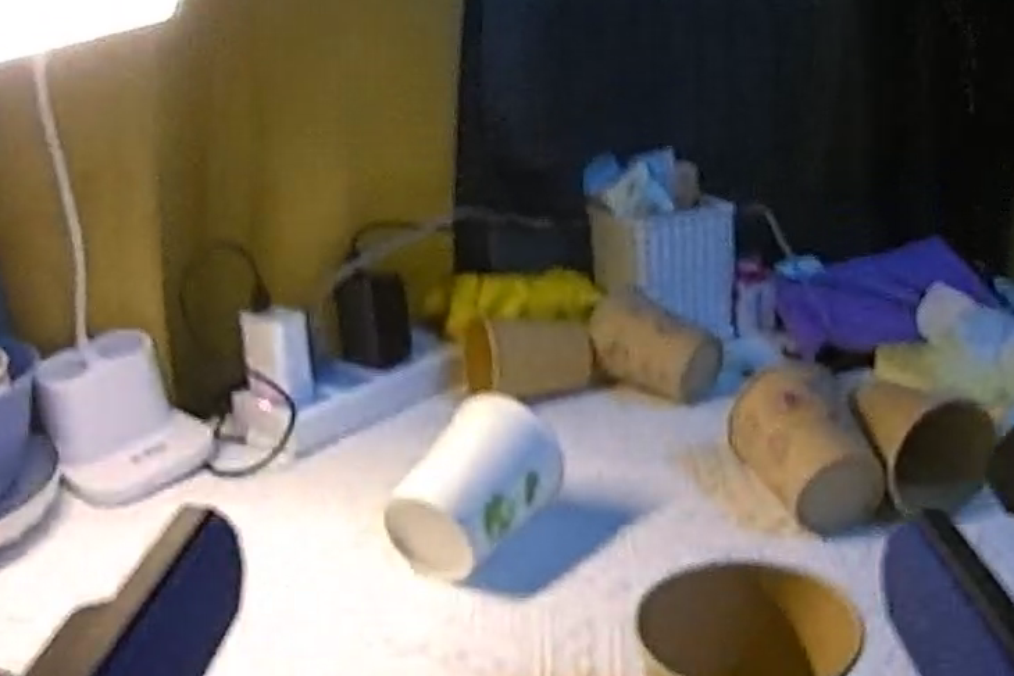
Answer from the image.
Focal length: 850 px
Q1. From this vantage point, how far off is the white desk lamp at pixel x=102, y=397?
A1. 49.7 cm

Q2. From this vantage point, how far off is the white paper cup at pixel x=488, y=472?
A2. 41.7 cm

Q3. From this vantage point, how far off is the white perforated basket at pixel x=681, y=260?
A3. 70.3 cm

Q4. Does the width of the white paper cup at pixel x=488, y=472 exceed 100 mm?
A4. No

